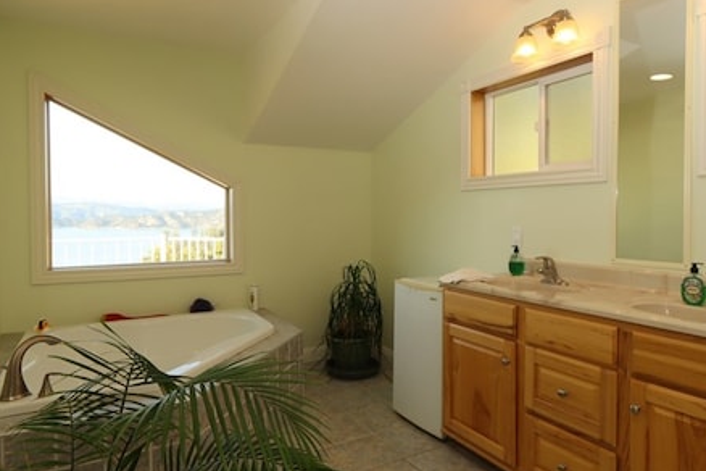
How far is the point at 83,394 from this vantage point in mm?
1187

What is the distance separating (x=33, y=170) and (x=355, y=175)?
2288 millimetres

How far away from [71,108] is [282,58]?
1.47 metres

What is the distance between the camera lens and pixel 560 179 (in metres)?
2.32

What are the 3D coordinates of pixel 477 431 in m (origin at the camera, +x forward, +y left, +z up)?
(2.19, -0.61, -0.95)

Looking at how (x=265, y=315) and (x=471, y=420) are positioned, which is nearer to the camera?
(x=471, y=420)

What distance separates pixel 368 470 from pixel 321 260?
6.21 feet

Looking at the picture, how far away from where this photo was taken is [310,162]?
3762mm

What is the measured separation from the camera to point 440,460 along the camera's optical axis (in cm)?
230

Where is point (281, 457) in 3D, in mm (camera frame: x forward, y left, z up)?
(903, 140, -437)

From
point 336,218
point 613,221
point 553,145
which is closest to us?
point 613,221

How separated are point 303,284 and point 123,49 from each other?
7.04 feet

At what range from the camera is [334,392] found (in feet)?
10.5

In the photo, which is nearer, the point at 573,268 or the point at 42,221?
the point at 573,268

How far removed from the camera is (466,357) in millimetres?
2262

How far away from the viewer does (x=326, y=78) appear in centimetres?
294

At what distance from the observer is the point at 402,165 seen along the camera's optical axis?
3.58 meters

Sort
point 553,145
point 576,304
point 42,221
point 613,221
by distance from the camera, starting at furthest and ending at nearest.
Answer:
1. point 42,221
2. point 553,145
3. point 613,221
4. point 576,304

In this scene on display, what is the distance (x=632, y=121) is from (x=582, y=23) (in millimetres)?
595

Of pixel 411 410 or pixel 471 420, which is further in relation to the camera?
pixel 411 410

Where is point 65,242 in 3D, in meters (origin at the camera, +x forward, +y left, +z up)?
(3.08, 1.91, -0.05)

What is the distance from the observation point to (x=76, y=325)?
2993 millimetres

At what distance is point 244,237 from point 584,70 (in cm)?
256
